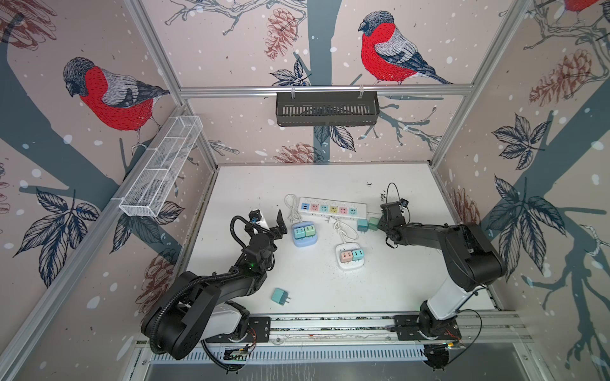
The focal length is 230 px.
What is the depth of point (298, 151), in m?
1.227
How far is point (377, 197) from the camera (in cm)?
110.1
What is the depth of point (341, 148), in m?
1.210
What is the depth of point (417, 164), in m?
1.236
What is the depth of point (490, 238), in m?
0.863
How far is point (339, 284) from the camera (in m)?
0.847
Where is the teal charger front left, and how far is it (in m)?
(299, 232), 0.894 m
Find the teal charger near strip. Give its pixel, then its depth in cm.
(362, 225), 97.0 cm
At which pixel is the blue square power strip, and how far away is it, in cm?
(310, 241), 93.1 cm
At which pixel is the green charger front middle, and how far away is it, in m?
(308, 230), 0.904 m
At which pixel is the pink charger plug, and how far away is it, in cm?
(346, 257), 83.0 cm
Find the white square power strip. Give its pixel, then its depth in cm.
(349, 255), 83.2 cm
